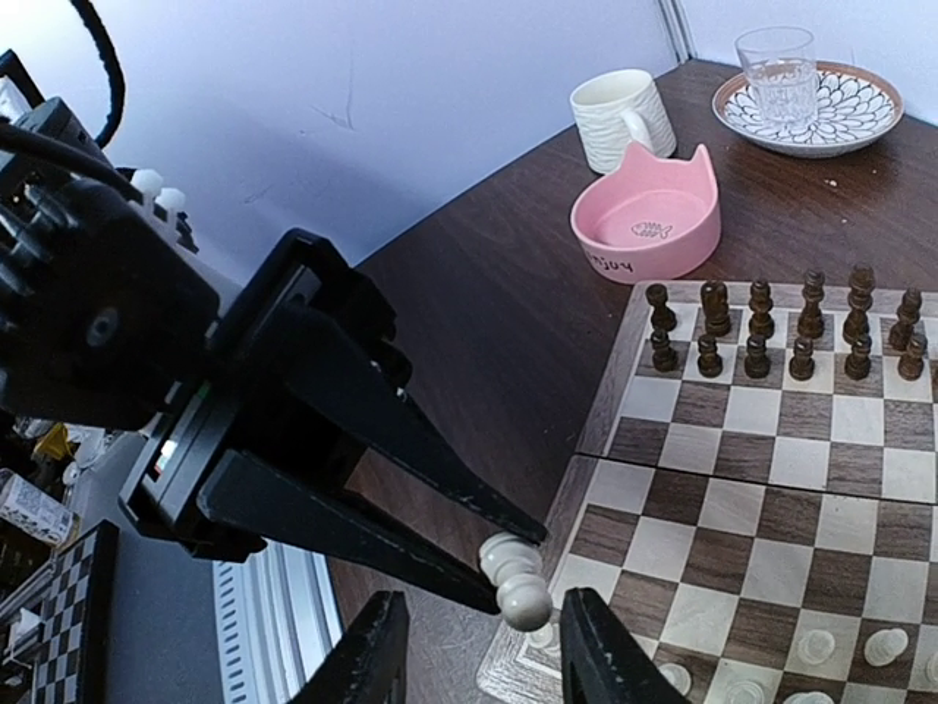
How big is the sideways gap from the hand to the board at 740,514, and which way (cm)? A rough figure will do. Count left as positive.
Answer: -13
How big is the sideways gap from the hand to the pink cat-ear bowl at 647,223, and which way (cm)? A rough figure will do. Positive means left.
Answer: -15
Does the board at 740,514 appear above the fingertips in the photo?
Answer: yes
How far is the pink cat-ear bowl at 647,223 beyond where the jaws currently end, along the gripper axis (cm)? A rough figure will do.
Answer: 36
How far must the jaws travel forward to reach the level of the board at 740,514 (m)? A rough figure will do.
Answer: 0.10
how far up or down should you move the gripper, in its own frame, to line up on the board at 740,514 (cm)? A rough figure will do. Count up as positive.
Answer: -7
